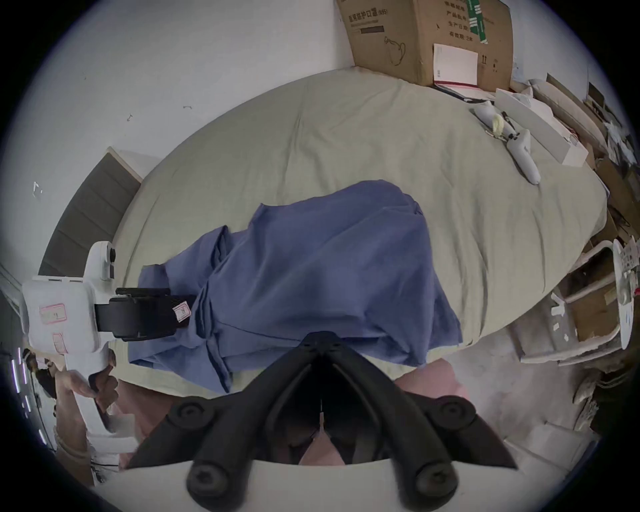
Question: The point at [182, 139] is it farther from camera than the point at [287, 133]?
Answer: Yes

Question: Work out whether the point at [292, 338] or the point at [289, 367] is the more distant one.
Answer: The point at [292, 338]

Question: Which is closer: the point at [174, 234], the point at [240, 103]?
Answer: The point at [174, 234]

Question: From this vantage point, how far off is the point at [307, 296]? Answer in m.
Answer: Approx. 0.136 meters

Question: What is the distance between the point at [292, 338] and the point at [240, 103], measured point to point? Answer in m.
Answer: Approx. 1.133 meters

